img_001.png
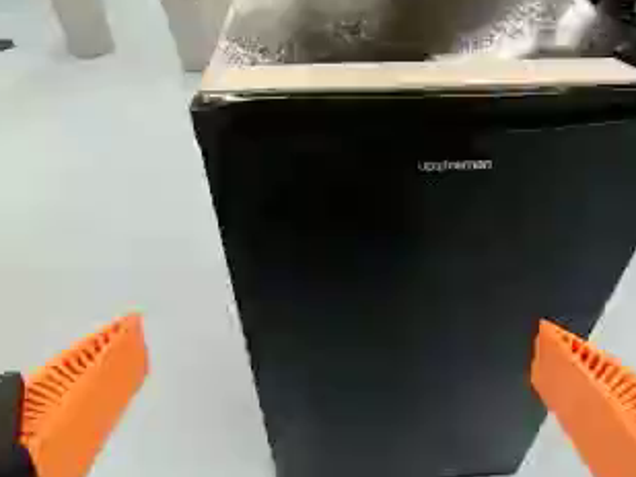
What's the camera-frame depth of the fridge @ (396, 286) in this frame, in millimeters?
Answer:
Approx. 575 mm
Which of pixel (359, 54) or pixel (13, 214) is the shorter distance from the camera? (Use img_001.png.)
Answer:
Pixel (359, 54)
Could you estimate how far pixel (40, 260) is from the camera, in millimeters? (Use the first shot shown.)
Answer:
Approx. 1450 mm
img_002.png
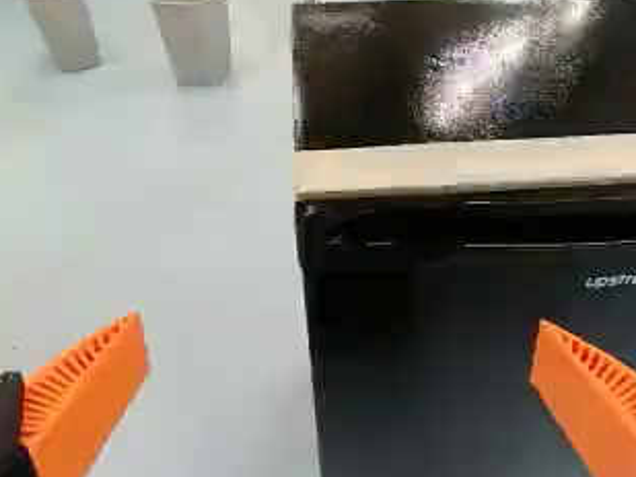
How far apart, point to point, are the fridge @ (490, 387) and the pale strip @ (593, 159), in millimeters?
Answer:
Approx. 219 mm
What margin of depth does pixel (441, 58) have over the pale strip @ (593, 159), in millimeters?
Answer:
Approx. 132 mm
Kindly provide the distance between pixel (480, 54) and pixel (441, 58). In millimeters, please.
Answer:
Approx. 42 mm
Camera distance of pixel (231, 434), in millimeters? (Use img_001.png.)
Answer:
Approx. 1031 mm
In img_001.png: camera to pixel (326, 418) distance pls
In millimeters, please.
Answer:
Approx. 786 mm
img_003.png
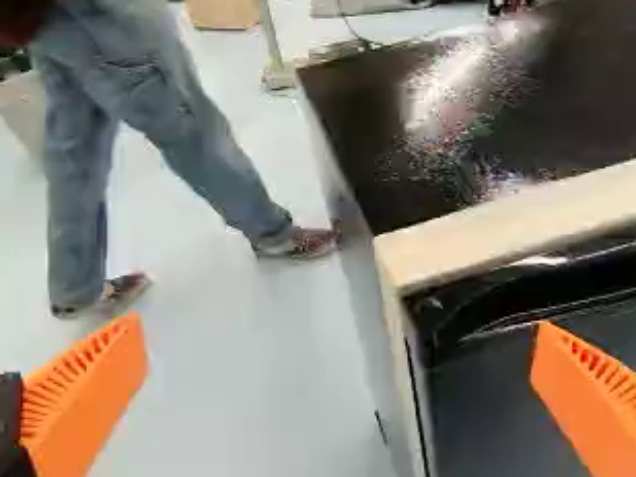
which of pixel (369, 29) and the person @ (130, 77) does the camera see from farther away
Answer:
Pixel (369, 29)
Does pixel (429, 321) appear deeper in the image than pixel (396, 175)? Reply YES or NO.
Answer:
NO
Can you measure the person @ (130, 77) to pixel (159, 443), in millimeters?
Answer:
Approx. 814 mm
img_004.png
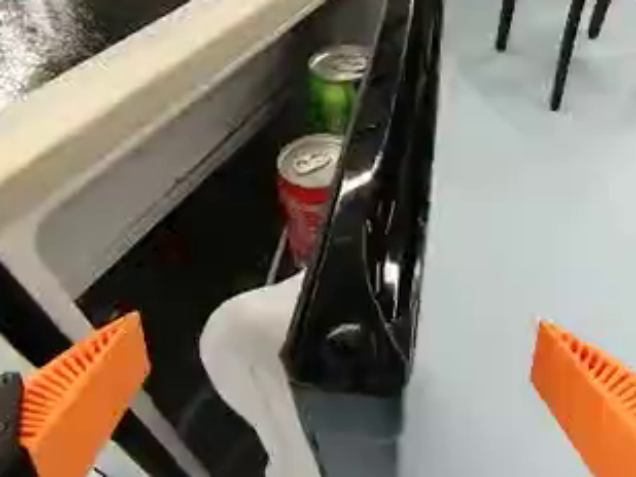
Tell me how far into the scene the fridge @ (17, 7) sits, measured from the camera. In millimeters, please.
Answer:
Approx. 342 mm
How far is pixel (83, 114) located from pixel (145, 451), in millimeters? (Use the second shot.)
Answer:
Approx. 1543 mm
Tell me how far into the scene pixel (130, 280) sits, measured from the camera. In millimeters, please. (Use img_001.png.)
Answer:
Approx. 1368 mm
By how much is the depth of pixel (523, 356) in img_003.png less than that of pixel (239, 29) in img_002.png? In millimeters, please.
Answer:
2400 mm
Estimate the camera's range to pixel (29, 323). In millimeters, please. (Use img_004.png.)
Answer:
Approx. 245 mm
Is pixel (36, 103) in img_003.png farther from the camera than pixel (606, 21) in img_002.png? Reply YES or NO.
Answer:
YES
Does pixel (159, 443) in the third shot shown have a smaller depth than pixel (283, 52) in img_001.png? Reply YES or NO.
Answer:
NO
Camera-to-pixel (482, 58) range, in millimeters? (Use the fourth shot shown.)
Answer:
Approx. 1815 mm
